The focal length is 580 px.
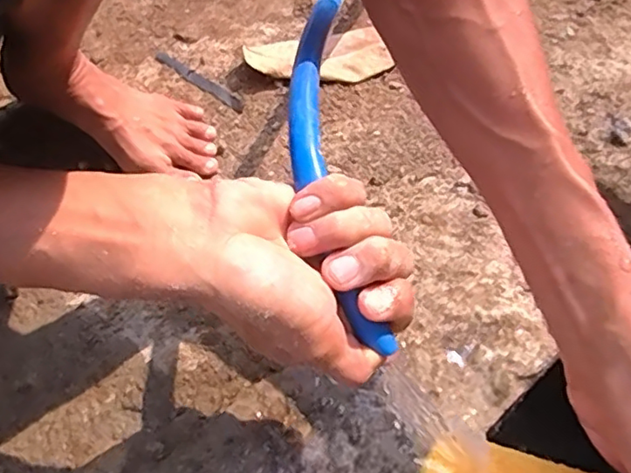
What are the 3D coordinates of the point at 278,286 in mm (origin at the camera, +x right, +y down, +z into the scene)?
(-17, 22, 262)

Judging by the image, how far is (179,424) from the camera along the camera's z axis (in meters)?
0.425

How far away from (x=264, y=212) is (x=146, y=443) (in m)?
0.238

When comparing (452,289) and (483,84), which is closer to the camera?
(483,84)

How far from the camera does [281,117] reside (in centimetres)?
60.7

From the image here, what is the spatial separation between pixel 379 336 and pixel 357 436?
0.403 ft

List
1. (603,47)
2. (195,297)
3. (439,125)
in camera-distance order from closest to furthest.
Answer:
(195,297)
(439,125)
(603,47)

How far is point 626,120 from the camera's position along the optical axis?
50.5 centimetres

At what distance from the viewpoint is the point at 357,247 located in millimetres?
291

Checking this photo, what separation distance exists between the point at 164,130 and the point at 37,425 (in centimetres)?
29.7

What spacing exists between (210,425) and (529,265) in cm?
24.2

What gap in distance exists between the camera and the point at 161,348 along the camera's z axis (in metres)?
0.469

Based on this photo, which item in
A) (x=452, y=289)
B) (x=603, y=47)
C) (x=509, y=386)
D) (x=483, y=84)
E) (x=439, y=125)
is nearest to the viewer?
(x=483, y=84)

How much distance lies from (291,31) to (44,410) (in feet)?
1.613

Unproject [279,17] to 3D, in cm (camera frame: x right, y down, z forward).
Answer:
(-4.5, -27.0, 70.3)

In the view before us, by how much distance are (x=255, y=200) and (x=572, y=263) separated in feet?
0.498

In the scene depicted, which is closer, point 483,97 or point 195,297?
point 195,297

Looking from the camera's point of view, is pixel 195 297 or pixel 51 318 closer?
pixel 195 297

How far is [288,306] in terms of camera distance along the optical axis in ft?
0.863

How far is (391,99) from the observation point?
1.957 ft

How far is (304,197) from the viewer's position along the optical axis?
0.293m

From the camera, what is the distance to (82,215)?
10.64 inches

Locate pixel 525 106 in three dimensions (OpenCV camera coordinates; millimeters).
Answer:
(103, -65, 293)
